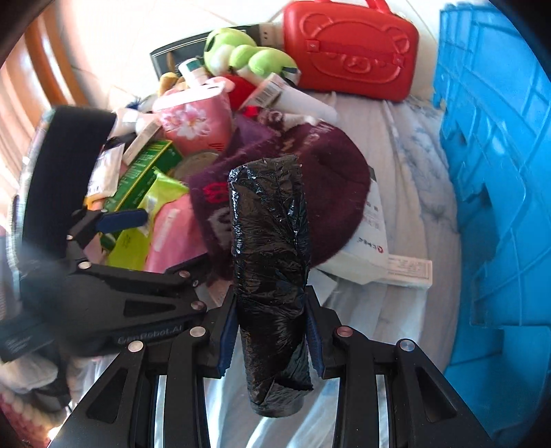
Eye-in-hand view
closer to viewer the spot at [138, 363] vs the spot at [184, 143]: spot at [138, 363]
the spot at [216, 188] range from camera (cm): 13
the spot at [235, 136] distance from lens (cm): 23
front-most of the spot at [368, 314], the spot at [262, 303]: spot at [262, 303]
